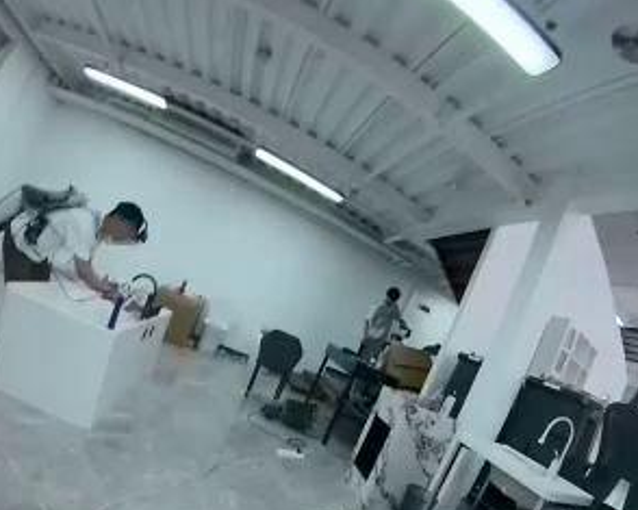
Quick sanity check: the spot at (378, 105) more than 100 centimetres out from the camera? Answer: yes
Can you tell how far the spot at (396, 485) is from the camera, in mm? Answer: roughly 1681 millimetres
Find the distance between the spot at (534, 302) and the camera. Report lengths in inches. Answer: roughly 76.2 inches
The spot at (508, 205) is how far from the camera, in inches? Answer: roughly 107.3 inches
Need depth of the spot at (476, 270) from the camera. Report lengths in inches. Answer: roughly 117.9 inches
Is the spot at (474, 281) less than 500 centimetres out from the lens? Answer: yes
